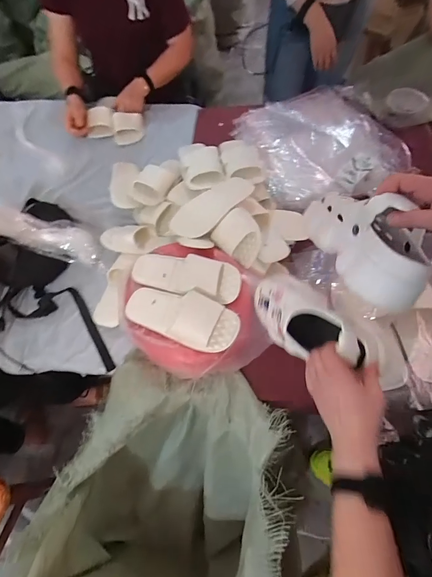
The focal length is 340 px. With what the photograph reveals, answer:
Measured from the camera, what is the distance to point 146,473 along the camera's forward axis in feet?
3.397

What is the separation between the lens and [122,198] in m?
0.931

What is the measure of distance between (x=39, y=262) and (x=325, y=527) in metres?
1.306

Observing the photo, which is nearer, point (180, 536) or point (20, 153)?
point (180, 536)

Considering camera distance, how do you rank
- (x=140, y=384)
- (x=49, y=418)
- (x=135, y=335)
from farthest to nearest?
1. (x=49, y=418)
2. (x=140, y=384)
3. (x=135, y=335)

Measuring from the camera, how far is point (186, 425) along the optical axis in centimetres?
83.6

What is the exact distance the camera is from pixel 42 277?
900 mm

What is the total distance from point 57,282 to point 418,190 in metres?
0.847

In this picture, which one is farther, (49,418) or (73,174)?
(49,418)

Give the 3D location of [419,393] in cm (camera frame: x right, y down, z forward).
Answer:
(41.3, 21.2, 68.1)

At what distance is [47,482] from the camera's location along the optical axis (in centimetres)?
106.1

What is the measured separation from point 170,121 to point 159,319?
0.908m

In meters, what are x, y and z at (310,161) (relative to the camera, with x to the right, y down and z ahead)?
(0.279, -0.373, 0.987)

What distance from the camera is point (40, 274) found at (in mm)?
897

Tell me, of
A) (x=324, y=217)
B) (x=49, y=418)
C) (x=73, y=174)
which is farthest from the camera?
(x=49, y=418)

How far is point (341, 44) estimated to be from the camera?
4.474 feet

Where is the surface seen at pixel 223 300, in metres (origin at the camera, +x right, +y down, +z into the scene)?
(0.015, 0.026, 0.701)

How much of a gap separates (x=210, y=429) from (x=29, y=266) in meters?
0.622

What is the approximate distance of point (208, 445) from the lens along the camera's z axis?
2.533ft

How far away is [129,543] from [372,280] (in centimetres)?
101.6

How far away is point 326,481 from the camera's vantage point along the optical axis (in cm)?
122.5

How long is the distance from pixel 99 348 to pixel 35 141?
89.0cm

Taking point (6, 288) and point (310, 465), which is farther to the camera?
point (310, 465)
